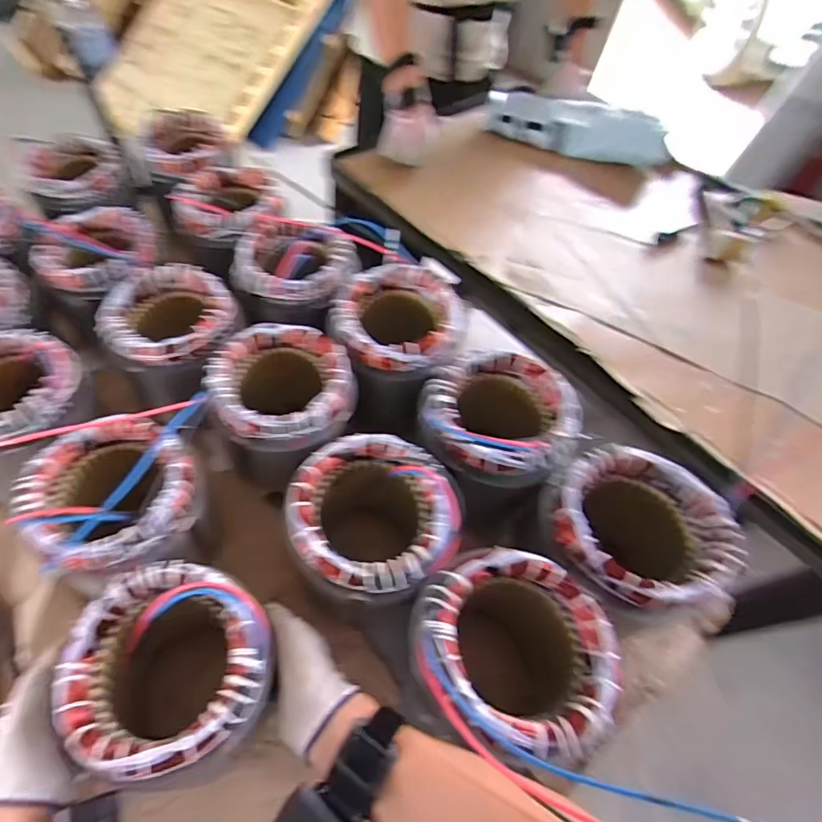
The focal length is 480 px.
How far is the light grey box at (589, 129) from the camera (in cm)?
102.1
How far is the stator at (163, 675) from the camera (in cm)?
41.3
